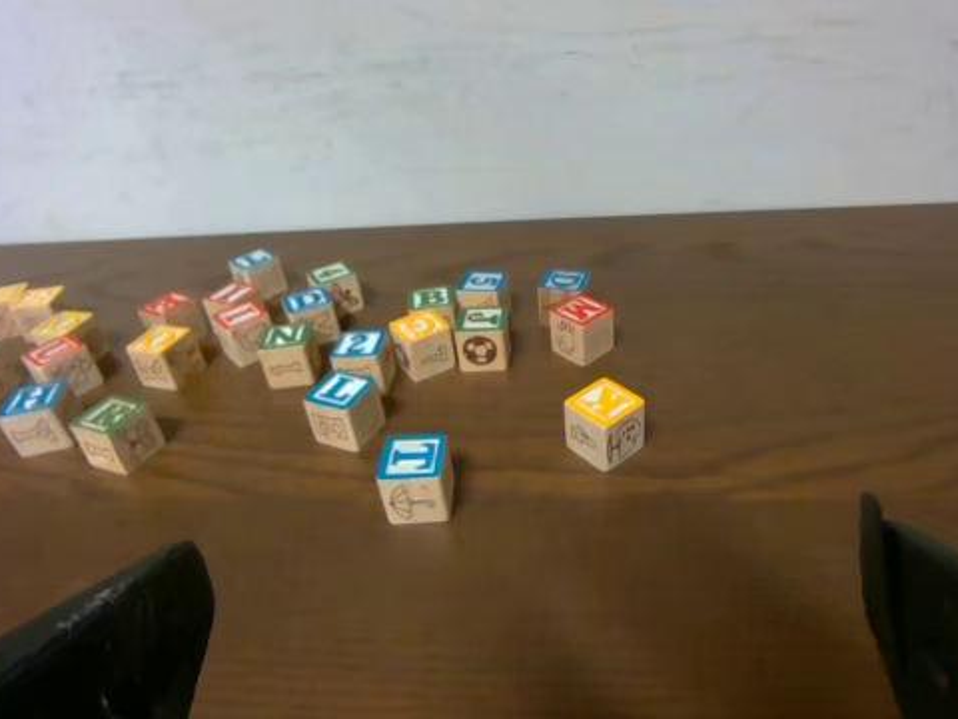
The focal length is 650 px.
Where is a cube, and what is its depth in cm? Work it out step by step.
Position in the image: (344, 400)
Edges: (308, 411), (384, 411)
Size in pixels = 384 - 308 = 76 px
True size ~ 4.1 cm
Distance from the camera = focal length * true size / size in pixels = 650 * 4.1 / 76 = 35.1 cm
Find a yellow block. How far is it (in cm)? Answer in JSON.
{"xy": [605, 400], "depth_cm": 33.0}
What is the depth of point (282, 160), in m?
0.599
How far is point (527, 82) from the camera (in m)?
0.548
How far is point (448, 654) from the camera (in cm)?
25.5
